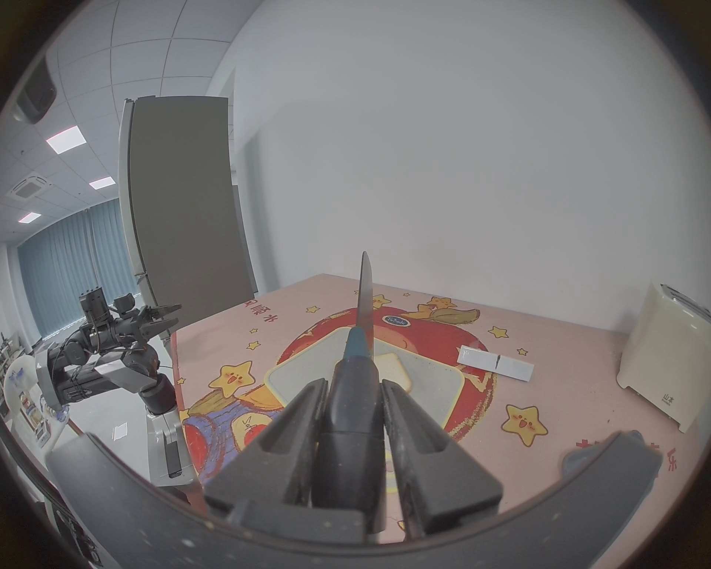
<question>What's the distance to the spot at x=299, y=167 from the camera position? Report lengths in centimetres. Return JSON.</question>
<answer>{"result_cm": 70.5}</answer>
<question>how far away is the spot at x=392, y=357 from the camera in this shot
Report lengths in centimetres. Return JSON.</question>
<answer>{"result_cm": 28.6}</answer>
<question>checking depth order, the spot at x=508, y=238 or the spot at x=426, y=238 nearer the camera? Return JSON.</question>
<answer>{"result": "spot at x=508, y=238"}</answer>
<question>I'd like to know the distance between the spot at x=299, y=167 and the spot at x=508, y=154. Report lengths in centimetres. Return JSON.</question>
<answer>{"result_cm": 72.4}</answer>
